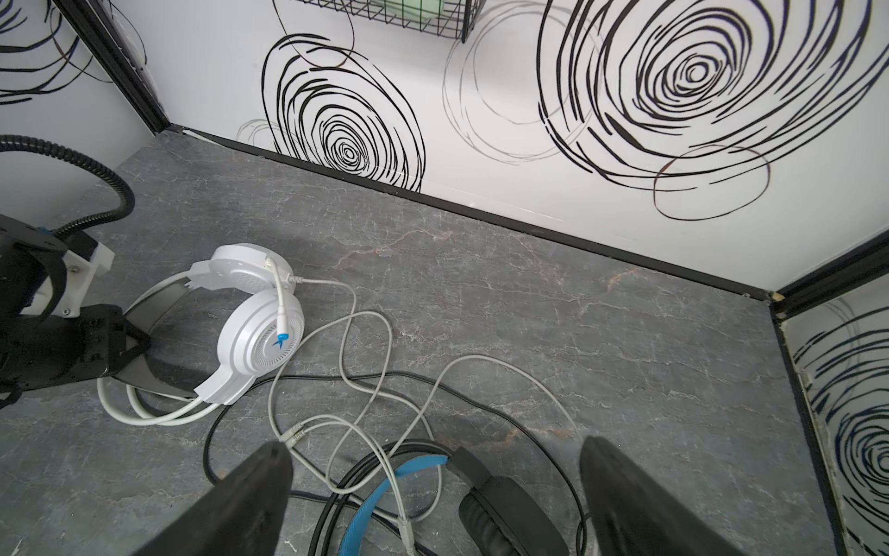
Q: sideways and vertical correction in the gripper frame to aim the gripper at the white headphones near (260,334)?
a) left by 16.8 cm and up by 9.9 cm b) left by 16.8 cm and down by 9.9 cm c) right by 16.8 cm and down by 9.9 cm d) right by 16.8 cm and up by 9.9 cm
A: b)
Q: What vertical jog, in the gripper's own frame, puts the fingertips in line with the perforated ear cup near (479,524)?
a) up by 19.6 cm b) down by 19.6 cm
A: b)
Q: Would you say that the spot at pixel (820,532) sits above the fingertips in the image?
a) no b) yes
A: a)
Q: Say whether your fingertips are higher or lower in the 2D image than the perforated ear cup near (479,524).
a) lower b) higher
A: b)
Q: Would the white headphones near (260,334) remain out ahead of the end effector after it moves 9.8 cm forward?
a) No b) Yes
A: b)
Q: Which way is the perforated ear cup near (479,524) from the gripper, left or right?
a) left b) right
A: b)
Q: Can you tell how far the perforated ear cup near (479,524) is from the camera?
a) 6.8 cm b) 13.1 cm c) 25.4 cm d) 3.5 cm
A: c)
